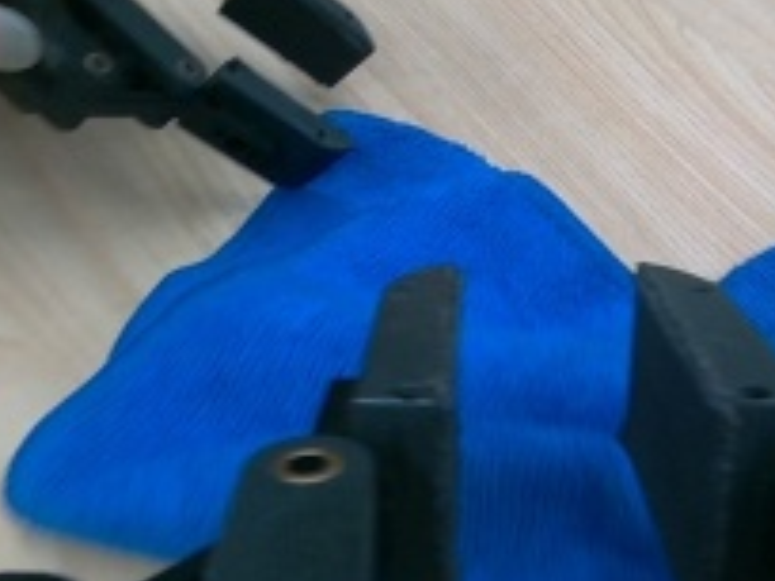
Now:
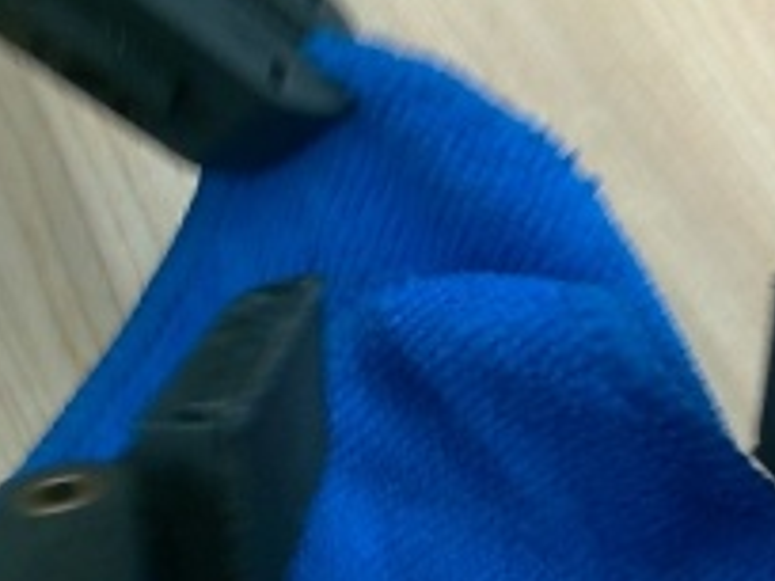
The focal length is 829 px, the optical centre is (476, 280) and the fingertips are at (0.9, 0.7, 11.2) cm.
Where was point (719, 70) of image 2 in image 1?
[603, 35]
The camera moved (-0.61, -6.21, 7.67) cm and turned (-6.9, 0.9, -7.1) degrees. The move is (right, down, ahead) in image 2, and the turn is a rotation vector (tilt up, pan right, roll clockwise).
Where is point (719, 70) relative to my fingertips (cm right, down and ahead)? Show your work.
Same point in image 1: (603, 35)
Lens distortion: small
Corrected for the turn = (603, 35) rotated by (6.9, -0.9, 7.1) degrees = (632, -59)
Parallax in y = -59 − 70 = -129 px
Pixels from centre = -59 − 280 = -339 px
Depth = (focal length × move down − pixels from centre × move ahead) / parallax = (829 × (-6.21) − (-339) × 7.67) / (-129) = (-5148.09 − (-2600.13)) / (-129) = -2547.96 / (-129) = 19.8 cm
Right of the camera = (x − centre x) × depth / focal length = (719 − 476) × 19.8 / 829 = 5.8 cm
Down from the camera = (y − centre y) × depth / focal length = (70 − 280) × 19.8 / 829 = -5.0 cm
Offset = (right, down, depth) − fingertips = (5.8, -5.0, 19.8) − (0.9, 0.7, 11.2) = (4.9, -5.7, 8.6) cm
Between the fingers? no
